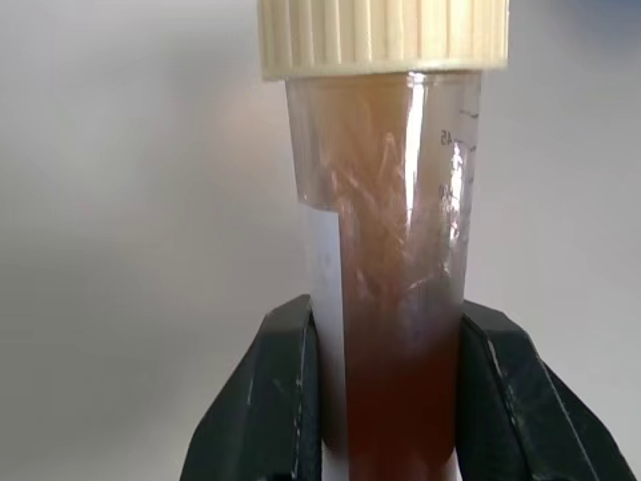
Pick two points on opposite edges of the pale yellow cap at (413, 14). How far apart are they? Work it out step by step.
Actual span ≈ 3.3 cm
Edges: (258, 23), (506, 10)
Span in pixels = √((506 - 258)² + (23 - 10)²) = 248 px
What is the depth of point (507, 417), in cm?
6.5
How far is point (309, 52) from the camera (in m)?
0.066
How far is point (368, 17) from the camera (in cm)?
6.3
